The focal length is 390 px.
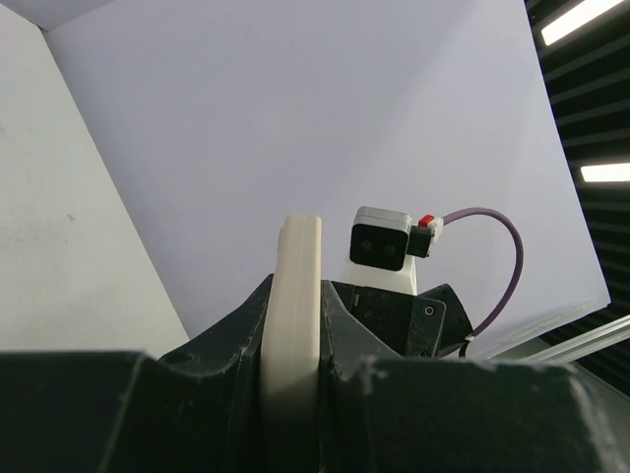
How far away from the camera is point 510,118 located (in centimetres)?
85.3

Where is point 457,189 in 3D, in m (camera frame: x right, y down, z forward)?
(0.322, -0.114, 0.863)

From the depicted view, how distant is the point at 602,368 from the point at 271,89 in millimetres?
3990

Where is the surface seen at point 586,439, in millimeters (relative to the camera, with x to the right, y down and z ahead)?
(21, 16, 30)

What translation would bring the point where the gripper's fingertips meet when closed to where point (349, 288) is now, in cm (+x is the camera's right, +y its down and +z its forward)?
(3.1, 1.6, 12.4)

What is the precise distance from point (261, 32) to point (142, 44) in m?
0.240

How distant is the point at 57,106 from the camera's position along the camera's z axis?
67.1 cm

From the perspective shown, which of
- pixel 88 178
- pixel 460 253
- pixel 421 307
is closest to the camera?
pixel 421 307

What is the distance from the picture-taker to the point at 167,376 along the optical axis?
41mm

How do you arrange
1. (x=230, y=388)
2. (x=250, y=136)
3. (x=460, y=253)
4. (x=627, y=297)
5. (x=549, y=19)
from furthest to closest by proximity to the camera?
(x=627, y=297), (x=549, y=19), (x=460, y=253), (x=250, y=136), (x=230, y=388)

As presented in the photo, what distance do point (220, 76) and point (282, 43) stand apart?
0.461 feet

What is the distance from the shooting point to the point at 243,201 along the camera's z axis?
81.9cm

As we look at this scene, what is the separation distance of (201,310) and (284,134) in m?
0.418

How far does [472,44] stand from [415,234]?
72.8cm

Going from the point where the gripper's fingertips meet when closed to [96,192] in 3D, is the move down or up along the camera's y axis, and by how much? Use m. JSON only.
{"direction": "up", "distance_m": 0.102}

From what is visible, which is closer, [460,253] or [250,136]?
[250,136]

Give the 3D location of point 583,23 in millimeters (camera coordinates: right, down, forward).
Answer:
(1445, -1162, 2047)

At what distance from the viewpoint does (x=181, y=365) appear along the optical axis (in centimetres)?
6.9

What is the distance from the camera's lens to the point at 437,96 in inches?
32.62

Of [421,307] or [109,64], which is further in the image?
[109,64]

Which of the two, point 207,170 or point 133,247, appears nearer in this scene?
point 133,247

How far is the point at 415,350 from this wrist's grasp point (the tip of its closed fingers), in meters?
0.138

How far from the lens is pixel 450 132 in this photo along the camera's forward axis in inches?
33.20

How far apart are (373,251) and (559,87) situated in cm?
282.3

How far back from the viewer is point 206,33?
0.771 m

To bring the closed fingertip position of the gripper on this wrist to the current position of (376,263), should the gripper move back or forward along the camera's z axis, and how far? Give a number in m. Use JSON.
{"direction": "forward", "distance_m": 0.145}

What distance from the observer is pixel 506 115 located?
851 mm
